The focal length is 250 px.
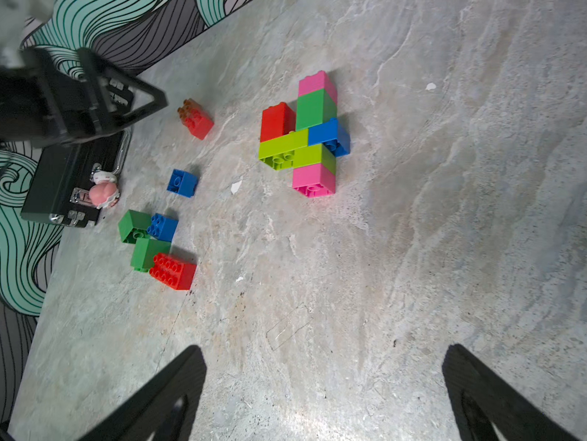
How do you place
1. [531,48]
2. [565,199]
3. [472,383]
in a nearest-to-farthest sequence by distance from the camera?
[472,383] → [565,199] → [531,48]

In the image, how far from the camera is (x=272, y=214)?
292 millimetres

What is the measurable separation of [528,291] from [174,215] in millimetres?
417

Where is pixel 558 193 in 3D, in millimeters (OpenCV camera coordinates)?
(185, -18, 155)

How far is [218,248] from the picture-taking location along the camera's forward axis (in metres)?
0.33

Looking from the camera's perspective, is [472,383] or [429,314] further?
[429,314]

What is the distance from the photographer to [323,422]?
208 mm

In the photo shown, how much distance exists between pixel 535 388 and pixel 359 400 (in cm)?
11.8

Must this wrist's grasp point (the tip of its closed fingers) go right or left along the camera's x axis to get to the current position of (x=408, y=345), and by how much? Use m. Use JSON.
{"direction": "right", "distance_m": 0.080}

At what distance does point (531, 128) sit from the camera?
171 mm

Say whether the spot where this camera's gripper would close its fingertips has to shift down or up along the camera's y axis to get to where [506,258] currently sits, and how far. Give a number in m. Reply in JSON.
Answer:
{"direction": "up", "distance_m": 0.024}

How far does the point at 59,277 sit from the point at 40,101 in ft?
1.49

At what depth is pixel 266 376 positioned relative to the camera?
9.74 inches

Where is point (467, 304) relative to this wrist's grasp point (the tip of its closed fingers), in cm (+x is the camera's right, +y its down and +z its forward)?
(11.7, 0.8, 7.5)

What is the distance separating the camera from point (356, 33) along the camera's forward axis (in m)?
0.29

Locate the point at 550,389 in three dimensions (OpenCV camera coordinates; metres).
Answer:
(0.158, 0.097, 0.138)

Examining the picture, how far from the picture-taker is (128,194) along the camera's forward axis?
489mm

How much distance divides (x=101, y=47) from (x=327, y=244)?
71.3 centimetres

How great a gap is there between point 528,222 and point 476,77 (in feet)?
0.41

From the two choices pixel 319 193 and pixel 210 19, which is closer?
pixel 319 193

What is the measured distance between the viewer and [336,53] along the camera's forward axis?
11.72 inches

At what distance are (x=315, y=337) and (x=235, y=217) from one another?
16.8cm

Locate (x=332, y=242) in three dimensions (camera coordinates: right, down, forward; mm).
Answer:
(40, 20, 242)

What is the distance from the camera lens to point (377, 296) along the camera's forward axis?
20.7 centimetres

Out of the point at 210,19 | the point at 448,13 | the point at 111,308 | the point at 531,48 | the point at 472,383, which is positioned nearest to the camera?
the point at 472,383

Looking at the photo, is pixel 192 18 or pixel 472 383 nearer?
pixel 472 383

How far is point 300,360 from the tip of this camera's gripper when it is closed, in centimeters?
15.4
